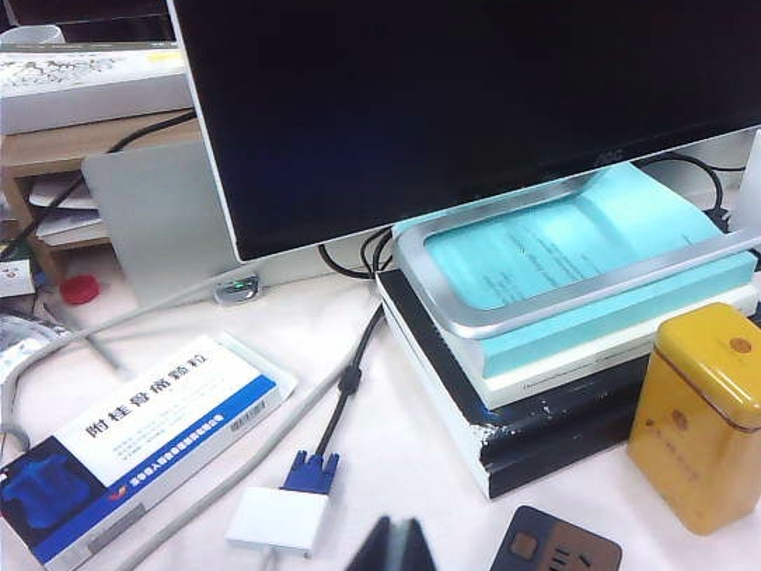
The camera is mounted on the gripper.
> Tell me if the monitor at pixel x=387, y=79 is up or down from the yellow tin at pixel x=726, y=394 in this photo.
up
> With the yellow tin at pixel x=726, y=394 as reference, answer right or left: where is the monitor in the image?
left
